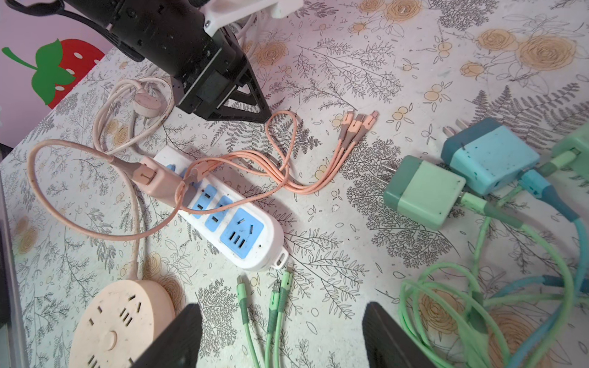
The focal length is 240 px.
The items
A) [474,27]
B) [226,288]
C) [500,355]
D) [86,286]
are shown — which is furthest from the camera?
[86,286]

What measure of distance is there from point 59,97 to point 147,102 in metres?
0.380

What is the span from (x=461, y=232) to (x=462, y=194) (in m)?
0.032

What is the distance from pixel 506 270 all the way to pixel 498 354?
5.3cm

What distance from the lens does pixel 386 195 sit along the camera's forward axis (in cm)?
19.8

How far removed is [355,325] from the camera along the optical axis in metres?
0.193

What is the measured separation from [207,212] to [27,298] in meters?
0.308

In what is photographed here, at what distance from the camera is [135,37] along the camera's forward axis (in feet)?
0.552

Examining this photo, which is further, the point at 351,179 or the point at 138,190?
the point at 138,190

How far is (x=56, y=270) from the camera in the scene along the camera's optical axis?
0.305 metres

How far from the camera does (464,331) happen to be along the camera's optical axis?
0.467 ft

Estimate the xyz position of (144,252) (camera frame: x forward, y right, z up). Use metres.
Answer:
(0.276, -0.179, -0.076)

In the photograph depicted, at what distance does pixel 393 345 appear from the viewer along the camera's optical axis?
7.2 centimetres

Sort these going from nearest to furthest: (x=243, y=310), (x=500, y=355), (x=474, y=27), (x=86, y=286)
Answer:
(x=500, y=355) → (x=243, y=310) → (x=474, y=27) → (x=86, y=286)

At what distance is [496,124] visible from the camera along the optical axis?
0.193 meters

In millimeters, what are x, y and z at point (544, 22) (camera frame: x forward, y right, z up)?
(241, 240, 145)

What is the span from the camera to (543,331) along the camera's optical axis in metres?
0.149

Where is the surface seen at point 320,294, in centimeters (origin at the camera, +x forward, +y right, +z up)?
(20.8, 2.2, -8.9)

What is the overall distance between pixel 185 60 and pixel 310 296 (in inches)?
8.45

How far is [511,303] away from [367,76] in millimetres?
228

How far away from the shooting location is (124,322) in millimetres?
218

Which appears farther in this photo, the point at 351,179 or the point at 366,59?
the point at 366,59
